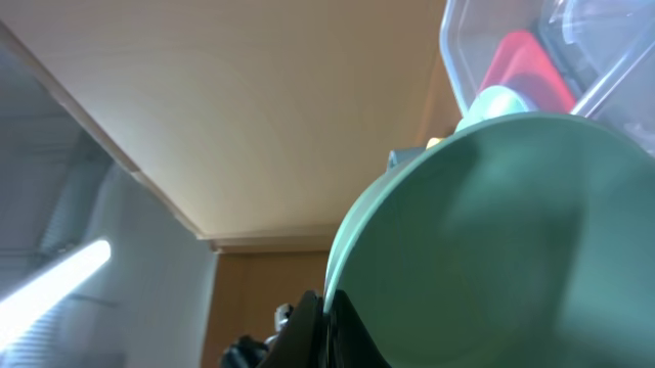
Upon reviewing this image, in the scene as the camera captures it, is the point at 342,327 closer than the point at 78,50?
Yes

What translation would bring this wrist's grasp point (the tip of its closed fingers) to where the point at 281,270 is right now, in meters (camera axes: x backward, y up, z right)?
(-1.085, -0.276, -0.151)

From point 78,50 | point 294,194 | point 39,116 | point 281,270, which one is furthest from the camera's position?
point 39,116

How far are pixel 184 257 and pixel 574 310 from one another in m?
2.389

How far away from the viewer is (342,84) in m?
0.688

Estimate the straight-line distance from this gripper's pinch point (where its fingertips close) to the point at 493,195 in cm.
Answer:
7.1

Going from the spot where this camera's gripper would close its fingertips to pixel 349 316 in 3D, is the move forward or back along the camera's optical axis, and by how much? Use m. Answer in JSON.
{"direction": "back", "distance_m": 0.020}

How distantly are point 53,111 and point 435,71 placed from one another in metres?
2.381

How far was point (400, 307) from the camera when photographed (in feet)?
0.409

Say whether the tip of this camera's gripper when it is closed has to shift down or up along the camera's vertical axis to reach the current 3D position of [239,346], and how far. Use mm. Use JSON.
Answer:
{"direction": "down", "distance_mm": 267}

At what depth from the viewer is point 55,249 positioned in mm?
1809

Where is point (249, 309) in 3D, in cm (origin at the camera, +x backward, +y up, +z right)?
(-109.1, -41.7, -24.8)

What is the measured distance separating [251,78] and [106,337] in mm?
2016

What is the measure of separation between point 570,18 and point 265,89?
527mm

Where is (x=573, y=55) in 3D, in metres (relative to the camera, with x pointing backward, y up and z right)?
(-0.279, 0.108, 0.212)

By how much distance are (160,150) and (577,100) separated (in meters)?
0.836

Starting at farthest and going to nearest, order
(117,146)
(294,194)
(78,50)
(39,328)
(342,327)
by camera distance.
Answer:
(39,328) → (294,194) → (117,146) → (78,50) → (342,327)

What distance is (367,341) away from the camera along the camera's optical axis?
0.209 ft

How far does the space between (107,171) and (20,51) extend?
175.8 centimetres

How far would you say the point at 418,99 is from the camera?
739 millimetres

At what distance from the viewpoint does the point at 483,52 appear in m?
0.304

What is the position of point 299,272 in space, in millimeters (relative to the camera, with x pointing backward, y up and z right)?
(-1179, -318, -89)

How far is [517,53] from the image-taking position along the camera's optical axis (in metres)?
0.304

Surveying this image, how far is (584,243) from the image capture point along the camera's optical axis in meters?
0.119

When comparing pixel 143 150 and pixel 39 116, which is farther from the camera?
pixel 39 116

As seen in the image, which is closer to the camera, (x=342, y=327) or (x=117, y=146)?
(x=342, y=327)

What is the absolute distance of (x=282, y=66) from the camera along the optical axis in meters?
0.643
